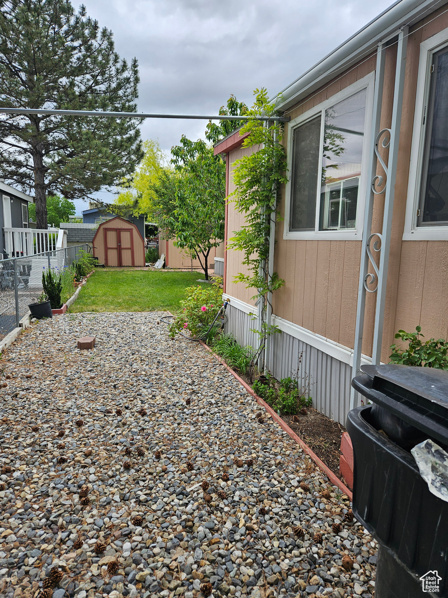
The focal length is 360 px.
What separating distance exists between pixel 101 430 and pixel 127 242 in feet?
53.1

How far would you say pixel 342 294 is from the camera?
2977 mm

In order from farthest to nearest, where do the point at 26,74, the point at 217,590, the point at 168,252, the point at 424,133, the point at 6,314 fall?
the point at 168,252
the point at 26,74
the point at 6,314
the point at 424,133
the point at 217,590

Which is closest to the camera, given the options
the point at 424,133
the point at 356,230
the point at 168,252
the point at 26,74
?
the point at 424,133

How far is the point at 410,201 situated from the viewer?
89.3 inches

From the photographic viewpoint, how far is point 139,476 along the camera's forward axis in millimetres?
2490

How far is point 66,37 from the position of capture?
12.6 m

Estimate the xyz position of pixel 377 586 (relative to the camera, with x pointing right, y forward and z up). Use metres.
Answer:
(0.58, 1.34, -1.08)

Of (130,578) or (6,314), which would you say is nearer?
(130,578)

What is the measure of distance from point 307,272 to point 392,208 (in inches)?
49.4

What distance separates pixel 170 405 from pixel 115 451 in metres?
0.85

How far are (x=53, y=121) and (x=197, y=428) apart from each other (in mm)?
13935

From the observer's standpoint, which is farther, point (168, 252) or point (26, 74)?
point (168, 252)

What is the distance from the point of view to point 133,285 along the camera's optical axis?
1177cm

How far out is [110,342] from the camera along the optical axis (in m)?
5.61

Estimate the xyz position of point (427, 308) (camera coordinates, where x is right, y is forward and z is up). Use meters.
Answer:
(1.25, 2.21, -0.06)

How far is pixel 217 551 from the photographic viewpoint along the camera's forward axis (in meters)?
1.86

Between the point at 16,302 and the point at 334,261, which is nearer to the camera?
the point at 334,261

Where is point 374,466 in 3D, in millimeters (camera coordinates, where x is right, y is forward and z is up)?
(496, 1179, -551)

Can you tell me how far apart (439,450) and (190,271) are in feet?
52.3

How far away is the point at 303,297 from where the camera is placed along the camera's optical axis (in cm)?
356

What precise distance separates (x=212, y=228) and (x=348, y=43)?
7970mm

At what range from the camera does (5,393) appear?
3.72 metres
